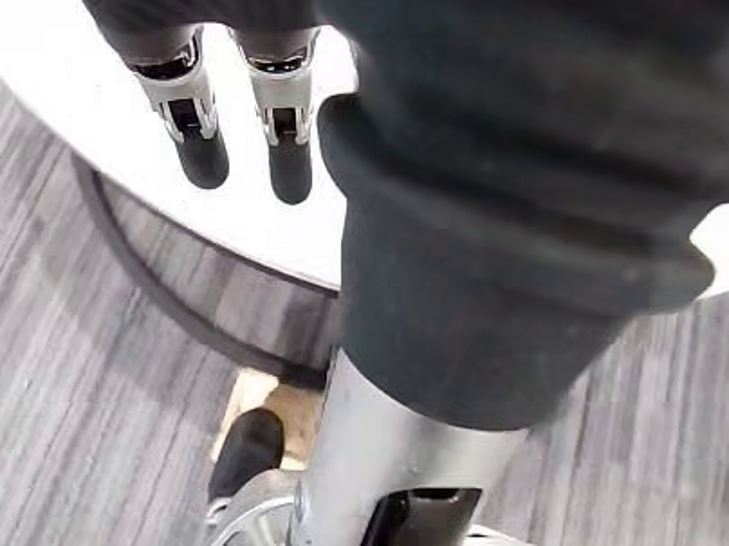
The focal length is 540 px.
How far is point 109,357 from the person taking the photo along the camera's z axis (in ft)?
1.932

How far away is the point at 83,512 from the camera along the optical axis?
52.9 centimetres

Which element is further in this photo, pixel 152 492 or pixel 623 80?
pixel 152 492

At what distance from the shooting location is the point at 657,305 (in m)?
0.064

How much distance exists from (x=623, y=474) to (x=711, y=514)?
0.116 m

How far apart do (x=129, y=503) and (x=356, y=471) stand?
1.820 ft

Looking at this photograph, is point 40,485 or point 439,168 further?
point 40,485

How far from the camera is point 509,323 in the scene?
0.220 feet

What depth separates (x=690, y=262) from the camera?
0.205 ft

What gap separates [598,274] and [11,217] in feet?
2.293

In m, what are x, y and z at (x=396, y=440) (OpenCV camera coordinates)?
(0.005, 0.025, 0.080)

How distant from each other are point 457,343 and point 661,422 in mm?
704

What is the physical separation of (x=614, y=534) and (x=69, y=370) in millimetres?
639

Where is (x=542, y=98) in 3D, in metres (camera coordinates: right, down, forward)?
(0.017, -0.016, 0.054)

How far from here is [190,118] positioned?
15.6 centimetres

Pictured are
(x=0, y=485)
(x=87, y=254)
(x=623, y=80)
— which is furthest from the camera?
(x=87, y=254)

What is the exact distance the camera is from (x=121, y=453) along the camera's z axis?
0.556 metres

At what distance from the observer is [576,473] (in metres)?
0.623

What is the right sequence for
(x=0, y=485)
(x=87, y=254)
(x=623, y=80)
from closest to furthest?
(x=623, y=80)
(x=0, y=485)
(x=87, y=254)

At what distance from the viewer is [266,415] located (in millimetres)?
568

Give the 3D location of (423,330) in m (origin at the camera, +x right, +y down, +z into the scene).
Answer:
(0.008, 0.008, 0.071)
